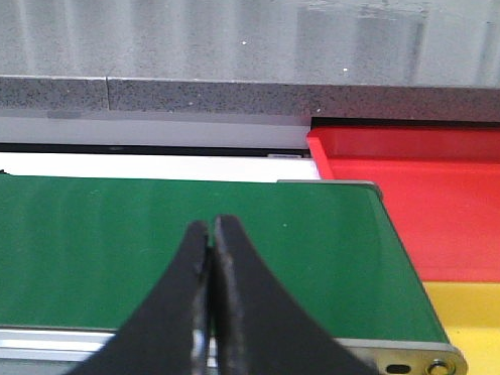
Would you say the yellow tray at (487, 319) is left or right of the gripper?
right
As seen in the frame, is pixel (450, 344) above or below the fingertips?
below
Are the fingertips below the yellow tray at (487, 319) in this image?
no
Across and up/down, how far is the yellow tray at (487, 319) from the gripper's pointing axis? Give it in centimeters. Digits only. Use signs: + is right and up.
18.2, -17.1
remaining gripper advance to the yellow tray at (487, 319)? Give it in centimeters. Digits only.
17.1
